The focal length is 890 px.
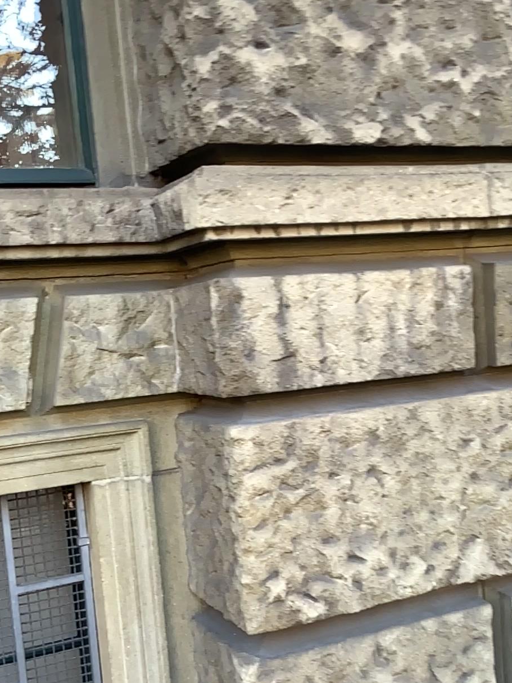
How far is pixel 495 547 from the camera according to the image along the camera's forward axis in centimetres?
211

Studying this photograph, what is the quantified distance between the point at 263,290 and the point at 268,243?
0.49 feet

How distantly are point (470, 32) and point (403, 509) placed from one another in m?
1.09

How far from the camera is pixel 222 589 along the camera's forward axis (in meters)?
1.96

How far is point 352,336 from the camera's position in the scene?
1.96m

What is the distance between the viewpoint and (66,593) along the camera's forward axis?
7.34 feet

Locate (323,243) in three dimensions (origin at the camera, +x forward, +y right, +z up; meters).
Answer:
(2.01, 0.15, 0.22)

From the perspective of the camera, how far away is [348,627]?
2018mm

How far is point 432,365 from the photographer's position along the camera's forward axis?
80.5 inches

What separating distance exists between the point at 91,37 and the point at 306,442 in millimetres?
1091

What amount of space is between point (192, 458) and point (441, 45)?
1088mm

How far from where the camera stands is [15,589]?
2.18 metres

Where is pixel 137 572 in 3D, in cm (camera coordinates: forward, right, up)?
(214, -29, -56)

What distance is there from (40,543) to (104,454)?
314 mm

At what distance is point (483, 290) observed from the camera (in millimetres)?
2091

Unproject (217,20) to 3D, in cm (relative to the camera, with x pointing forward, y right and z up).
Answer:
(183, -7, 63)

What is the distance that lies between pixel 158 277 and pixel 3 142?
62cm

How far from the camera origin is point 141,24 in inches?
77.0
